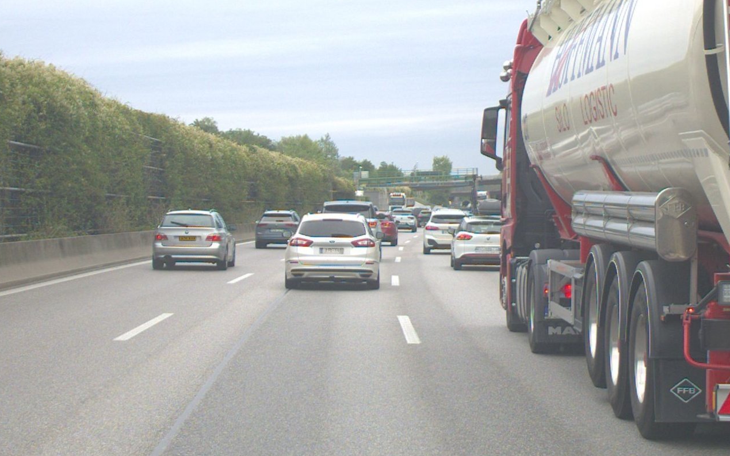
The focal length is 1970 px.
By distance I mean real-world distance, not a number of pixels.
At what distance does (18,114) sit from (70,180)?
26.0 feet

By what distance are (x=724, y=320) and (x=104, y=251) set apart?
37912mm

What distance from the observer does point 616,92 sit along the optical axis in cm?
1517

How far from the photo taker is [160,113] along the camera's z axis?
66.4 meters

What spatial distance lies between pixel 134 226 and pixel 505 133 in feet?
105

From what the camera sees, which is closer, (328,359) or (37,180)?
(328,359)

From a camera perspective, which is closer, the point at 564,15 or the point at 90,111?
the point at 564,15

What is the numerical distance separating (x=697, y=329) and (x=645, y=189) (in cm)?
346

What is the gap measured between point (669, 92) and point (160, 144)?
170 ft

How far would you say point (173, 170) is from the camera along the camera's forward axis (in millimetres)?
67927

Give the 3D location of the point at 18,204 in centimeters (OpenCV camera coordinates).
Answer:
(-707, -46, 4015)

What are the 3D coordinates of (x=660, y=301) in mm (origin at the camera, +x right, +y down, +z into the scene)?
(1962, 481, 13109)

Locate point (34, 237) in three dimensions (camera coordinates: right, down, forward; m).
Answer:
(-7.31, 0.21, 43.60)

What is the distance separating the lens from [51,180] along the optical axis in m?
44.3

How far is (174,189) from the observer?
6727cm

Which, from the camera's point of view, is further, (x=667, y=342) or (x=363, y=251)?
(x=363, y=251)

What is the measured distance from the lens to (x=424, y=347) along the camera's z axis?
855 inches

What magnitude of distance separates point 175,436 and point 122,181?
41.1 meters

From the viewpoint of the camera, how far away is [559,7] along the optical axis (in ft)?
69.2

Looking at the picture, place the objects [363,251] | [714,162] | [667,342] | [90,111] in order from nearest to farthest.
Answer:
[714,162] → [667,342] → [363,251] → [90,111]

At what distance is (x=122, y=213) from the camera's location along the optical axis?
180ft

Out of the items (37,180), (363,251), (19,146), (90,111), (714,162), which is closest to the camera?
(714,162)

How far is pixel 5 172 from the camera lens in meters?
38.5
